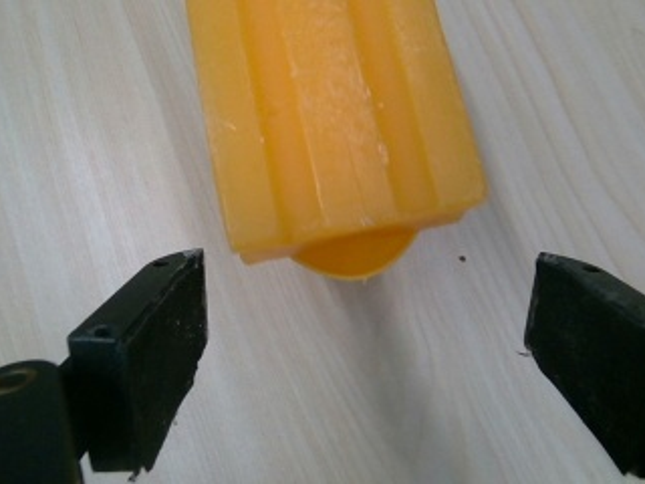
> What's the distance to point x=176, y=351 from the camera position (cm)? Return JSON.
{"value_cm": 8.1}
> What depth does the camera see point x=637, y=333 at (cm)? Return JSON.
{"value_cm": 6.7}
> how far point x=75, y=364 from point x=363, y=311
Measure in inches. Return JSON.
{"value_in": 5.6}
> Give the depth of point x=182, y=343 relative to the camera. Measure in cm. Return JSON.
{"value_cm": 8.3}
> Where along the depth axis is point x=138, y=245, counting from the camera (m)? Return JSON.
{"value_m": 0.197}
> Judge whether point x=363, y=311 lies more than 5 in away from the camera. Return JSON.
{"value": true}
